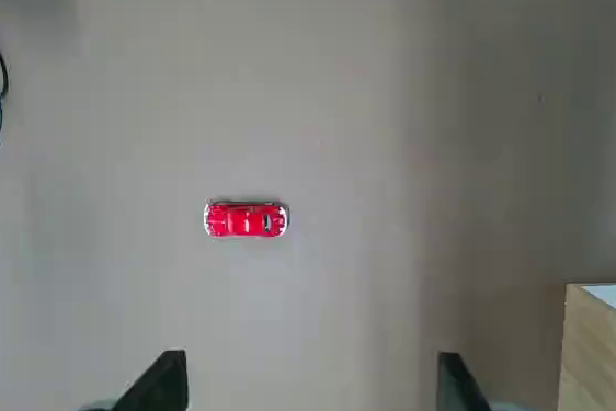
[INFO] hand lateral shift for the red toy car: 12 centimetres left
[INFO] end effector to the red toy car axial: 43 centimetres
